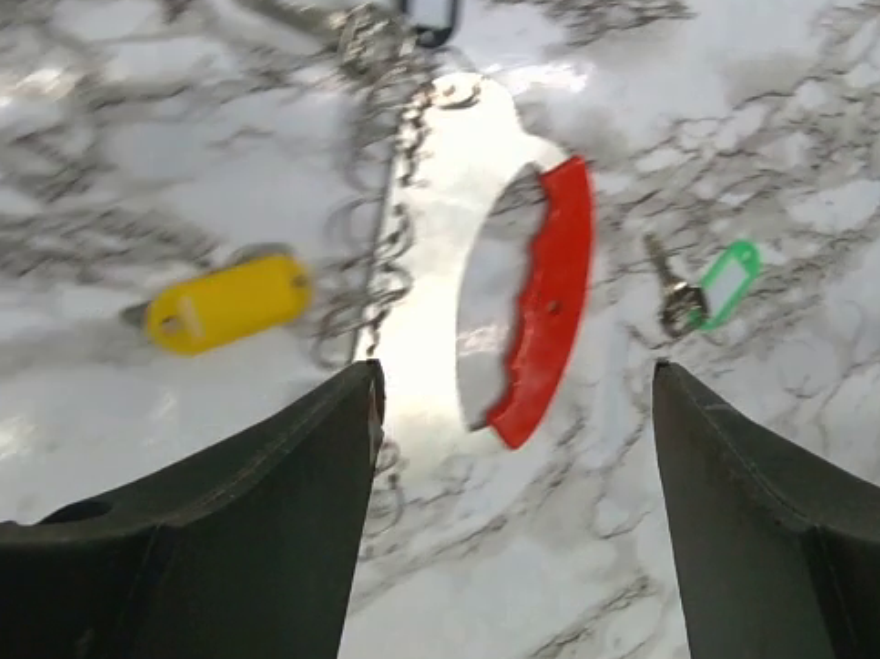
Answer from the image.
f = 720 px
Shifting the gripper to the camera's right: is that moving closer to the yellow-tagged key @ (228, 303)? no
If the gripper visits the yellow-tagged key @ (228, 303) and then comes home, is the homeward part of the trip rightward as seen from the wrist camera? yes
